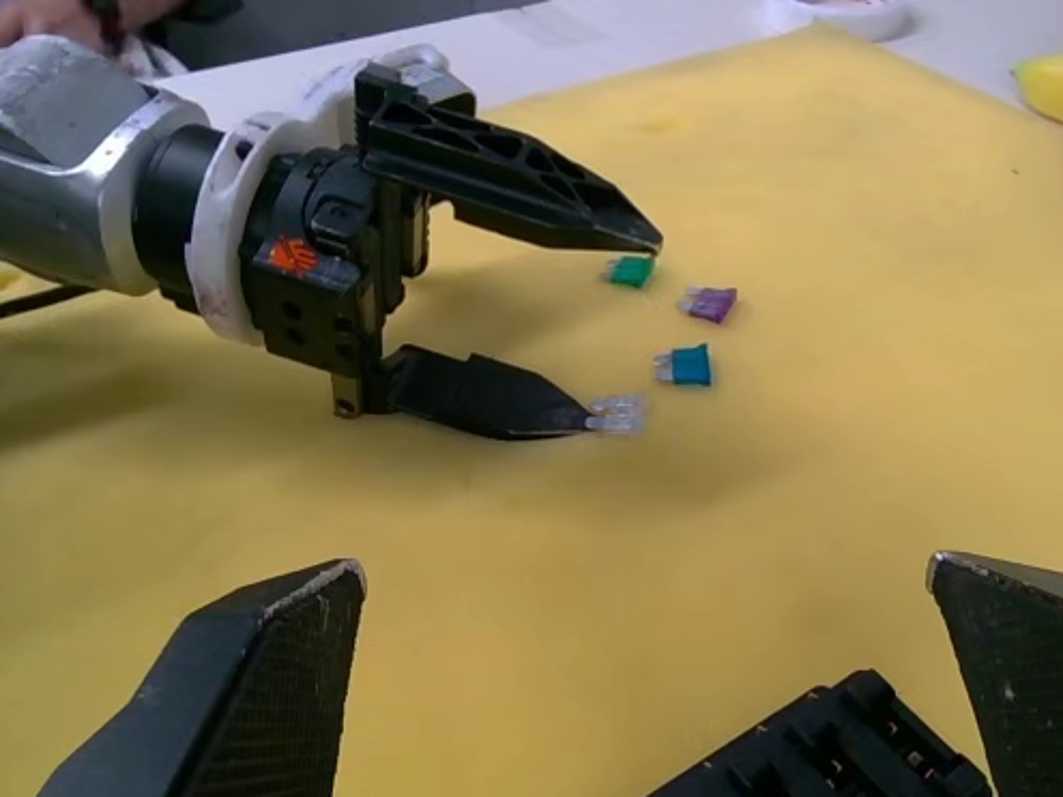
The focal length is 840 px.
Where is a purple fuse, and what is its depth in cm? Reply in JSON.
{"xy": [705, 301], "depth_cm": 31.5}
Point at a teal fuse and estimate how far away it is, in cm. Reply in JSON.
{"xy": [686, 366], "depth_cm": 28.7}
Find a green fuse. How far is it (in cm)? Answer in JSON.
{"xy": [632, 269], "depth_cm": 33.3}
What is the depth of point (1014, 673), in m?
0.087
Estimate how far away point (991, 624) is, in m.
0.092
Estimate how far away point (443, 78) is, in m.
0.264
